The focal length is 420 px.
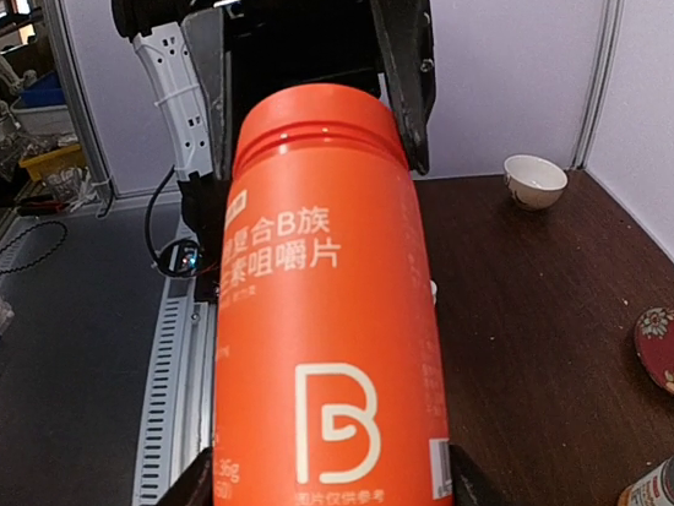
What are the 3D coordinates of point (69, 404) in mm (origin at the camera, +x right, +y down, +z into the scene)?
(-318, 184, 403)

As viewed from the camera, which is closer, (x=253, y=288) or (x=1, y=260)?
(x=253, y=288)

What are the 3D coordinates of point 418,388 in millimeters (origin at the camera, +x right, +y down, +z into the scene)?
(15, 25, 73)

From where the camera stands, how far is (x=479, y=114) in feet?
2.458

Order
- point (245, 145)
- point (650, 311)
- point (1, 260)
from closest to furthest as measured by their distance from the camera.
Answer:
point (245, 145) → point (650, 311) → point (1, 260)

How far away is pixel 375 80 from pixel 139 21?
371 mm

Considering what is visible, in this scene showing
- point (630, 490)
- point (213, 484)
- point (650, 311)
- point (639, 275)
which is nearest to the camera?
point (213, 484)

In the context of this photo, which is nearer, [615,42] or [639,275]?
[639,275]

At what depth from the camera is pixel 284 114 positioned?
0.097 meters

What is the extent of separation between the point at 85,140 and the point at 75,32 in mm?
199

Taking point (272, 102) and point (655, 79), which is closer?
point (272, 102)

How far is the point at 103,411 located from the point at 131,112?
499mm

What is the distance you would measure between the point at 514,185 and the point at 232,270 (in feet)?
2.173

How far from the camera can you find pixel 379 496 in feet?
0.198

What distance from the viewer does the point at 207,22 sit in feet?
0.440

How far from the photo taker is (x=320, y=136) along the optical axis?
0.306ft

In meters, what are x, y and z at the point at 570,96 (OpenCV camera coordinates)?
(0.498, -0.330, 0.746)

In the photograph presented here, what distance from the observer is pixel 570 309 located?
508 millimetres

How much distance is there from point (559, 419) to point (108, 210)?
0.794 meters

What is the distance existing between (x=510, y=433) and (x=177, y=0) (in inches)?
23.98

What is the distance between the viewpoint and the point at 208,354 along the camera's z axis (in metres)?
0.469

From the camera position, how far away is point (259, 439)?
0.218 feet

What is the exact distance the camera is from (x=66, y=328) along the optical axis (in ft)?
1.605
